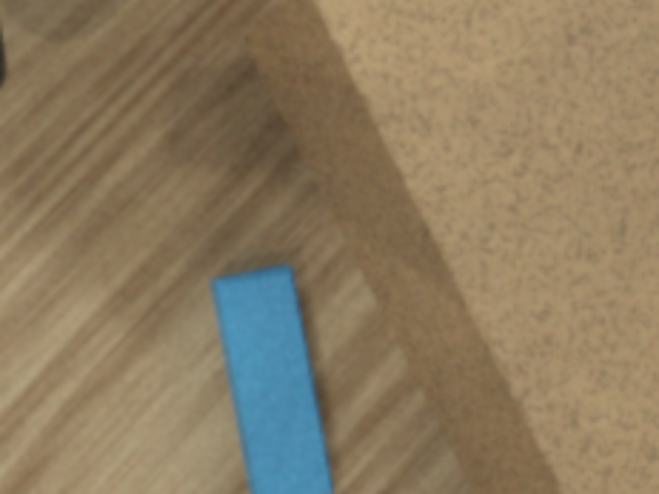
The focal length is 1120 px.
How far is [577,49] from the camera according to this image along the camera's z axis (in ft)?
0.71

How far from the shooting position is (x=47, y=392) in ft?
0.83

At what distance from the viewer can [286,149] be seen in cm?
26.6

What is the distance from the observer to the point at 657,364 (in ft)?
0.73

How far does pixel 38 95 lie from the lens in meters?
0.25

